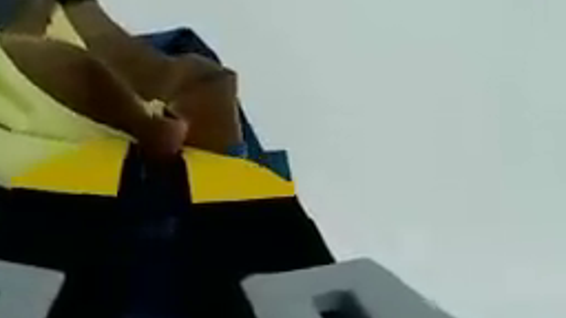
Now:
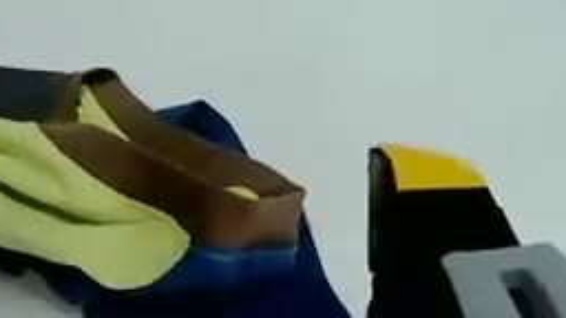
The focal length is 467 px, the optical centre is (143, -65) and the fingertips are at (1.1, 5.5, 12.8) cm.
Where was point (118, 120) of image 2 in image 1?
[92, 43]
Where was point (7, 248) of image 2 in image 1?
out of view
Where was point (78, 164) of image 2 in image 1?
[30, 78]
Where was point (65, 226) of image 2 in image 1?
[13, 144]
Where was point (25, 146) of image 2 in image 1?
out of view
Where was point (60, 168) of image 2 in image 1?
[12, 82]
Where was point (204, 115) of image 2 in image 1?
[188, 44]
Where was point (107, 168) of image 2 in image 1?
[62, 85]
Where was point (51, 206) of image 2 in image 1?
[2, 122]
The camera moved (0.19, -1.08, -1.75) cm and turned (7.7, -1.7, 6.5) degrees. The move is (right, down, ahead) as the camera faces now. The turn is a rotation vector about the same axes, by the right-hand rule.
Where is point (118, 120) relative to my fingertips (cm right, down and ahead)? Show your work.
Same point in image 1: (92, 43)
Lens distortion: small
With the camera's turn undone = (92, 43) rotated by (-7.7, 1.7, -6.5) degrees = (121, 116)
Parallax in y = 116 - 120 = -4 px, too small to triangulate
Depth: about 19.8 cm
Right of the camera: about -1.1 cm
Down from the camera: about 8.3 cm
From the fingertips = (right, down, depth) - fingertips = (-1.1, 8.3, 19.8) - (1.1, 5.5, 12.8) = (-2.2, 2.8, 7.0) cm
Between the fingers? no
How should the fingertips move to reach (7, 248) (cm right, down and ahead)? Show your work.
Same point in image 1: out of view, so can't triangulate
Depth: about 14.6 cm
Right of the camera: about -5.3 cm
Down from the camera: about 12.2 cm
From the fingertips = (right, down, depth) - fingertips = (-5.3, 12.2, 14.6) - (1.1, 5.5, 12.8) = (-6.4, 6.7, 1.8) cm
Between the fingers? no
